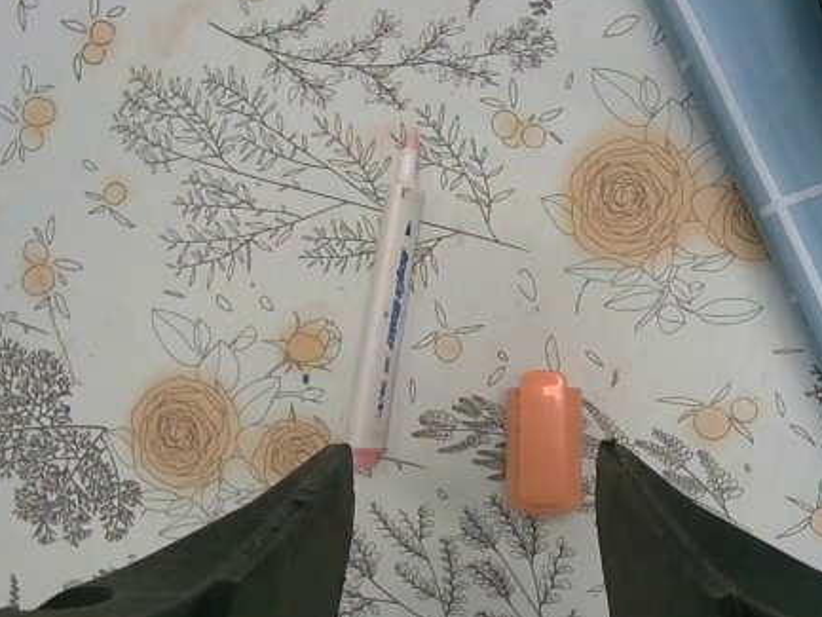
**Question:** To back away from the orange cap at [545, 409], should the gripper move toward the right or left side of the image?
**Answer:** left

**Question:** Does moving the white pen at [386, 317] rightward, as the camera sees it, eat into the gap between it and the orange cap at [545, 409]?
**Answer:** yes

